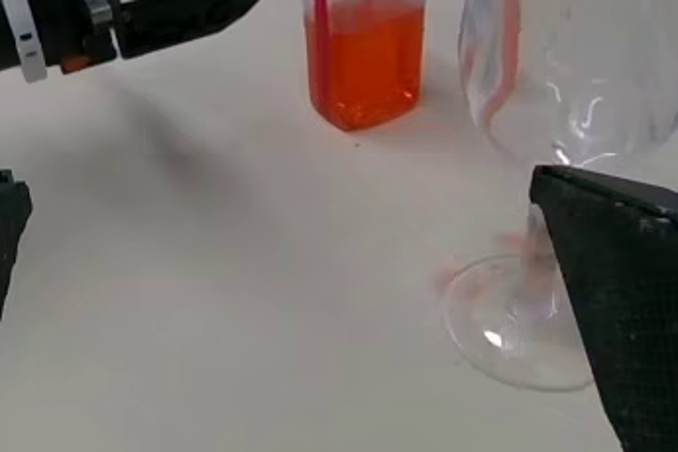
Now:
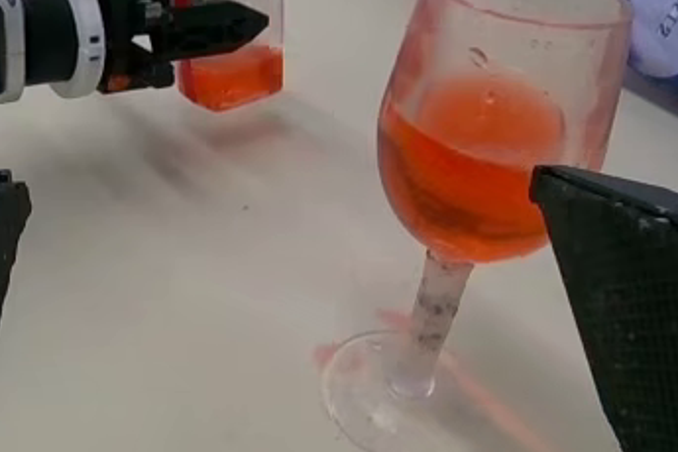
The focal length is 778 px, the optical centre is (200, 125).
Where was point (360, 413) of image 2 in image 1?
[479, 338]
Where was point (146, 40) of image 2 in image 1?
moved
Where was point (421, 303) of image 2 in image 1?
[532, 226]
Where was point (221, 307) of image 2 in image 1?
[336, 245]
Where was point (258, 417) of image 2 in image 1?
[376, 347]
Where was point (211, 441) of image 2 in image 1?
[331, 371]
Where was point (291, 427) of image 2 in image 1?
[410, 355]
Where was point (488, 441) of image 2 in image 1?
hidden
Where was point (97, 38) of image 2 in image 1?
moved
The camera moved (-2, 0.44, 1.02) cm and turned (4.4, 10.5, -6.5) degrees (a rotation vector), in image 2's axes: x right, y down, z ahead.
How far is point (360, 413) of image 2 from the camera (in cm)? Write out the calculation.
Same point in image 1: (479, 338)
Lens distortion: small
Without the rotation = (479, 338) rotated by (-4.4, -10.5, 6.5) degrees = (303, 415)
Shift in x = 303 - 360 = -57 px
Pixels from centre = 303 - 200 = 103 px
Depth = (focal length × move right - pixels from centre × move ahead) / shift = (778 × (-2) - 103 × 1.02) / (-57) = (-1556 - 105.06) / (-57) = -1661.06 / (-57) = 29.1 cm
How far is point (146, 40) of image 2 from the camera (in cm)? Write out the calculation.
Same point in image 1: it moved, so can't triangulate
Depth by eye ≈ 38.8 cm
